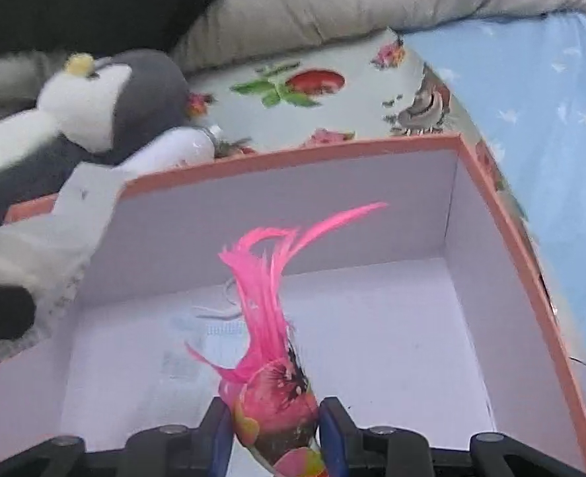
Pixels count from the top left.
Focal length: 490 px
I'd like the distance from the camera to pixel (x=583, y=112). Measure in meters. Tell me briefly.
Pixel (x=583, y=112) appears at a camera distance of 0.485m.
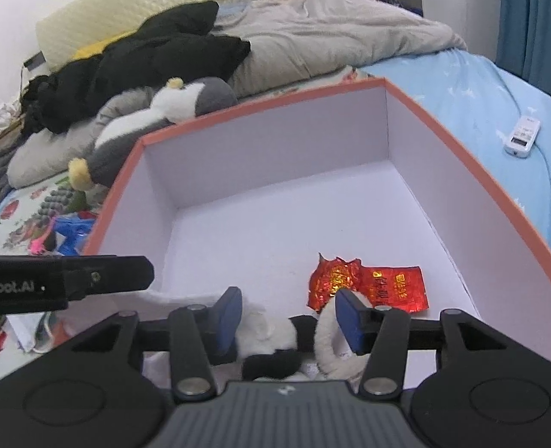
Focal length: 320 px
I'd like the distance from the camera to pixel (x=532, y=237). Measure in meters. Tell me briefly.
Pixel (x=532, y=237) appears at a camera distance of 0.138m.
